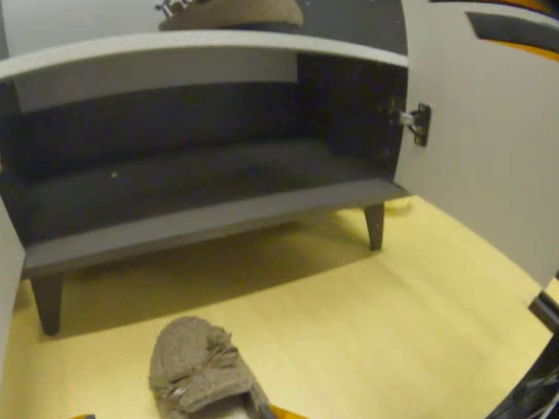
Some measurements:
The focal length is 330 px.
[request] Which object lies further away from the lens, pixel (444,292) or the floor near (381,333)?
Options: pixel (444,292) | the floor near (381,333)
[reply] pixel (444,292)
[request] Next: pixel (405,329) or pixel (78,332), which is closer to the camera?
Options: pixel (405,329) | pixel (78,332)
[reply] pixel (78,332)
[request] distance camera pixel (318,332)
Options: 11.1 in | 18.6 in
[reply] 11.1 in
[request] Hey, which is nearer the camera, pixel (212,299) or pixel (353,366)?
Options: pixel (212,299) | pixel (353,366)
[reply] pixel (353,366)
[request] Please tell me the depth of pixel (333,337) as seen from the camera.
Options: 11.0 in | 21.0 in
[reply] 11.0 in
